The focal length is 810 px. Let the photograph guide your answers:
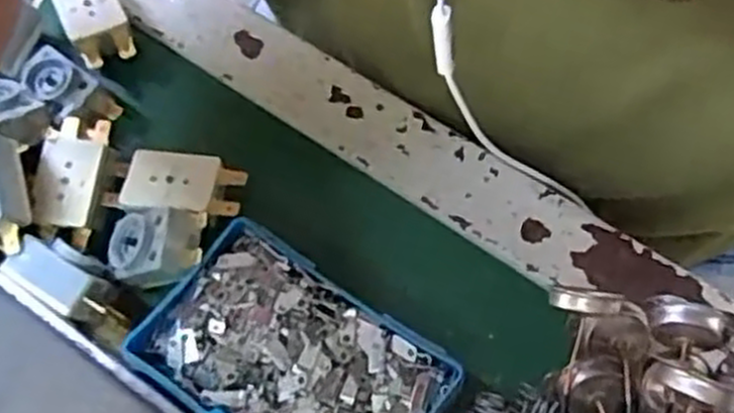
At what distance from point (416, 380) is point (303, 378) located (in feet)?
0.144

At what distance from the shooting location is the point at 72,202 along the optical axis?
355 millimetres

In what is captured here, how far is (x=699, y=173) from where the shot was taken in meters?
0.325

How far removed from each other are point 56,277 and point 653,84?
9.85 inches

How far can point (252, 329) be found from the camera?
1.063 ft

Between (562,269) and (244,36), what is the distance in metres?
0.190

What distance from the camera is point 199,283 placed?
331 millimetres

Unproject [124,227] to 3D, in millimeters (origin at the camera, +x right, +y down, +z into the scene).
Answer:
(-99, 9, 346)

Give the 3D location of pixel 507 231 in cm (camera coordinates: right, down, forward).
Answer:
(6.1, 1.1, 34.8)

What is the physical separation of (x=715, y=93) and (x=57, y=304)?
268 millimetres

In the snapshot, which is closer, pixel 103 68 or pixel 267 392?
pixel 267 392

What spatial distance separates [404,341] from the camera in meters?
0.315

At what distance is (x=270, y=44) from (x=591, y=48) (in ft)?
0.516

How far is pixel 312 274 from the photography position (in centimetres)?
32.8

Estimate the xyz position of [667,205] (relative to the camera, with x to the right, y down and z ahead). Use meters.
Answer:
(0.134, 0.000, 0.349)

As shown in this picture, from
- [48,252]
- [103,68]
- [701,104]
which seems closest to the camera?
[701,104]

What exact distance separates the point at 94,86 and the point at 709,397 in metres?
0.291

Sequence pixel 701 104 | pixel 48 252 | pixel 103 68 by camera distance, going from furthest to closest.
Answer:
pixel 103 68
pixel 48 252
pixel 701 104

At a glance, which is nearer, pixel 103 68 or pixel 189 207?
pixel 189 207

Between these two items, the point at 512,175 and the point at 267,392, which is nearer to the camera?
the point at 267,392

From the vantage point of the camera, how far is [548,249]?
0.342 meters

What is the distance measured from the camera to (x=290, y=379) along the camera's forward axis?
31.9 cm

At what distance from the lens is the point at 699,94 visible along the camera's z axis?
30.3 cm
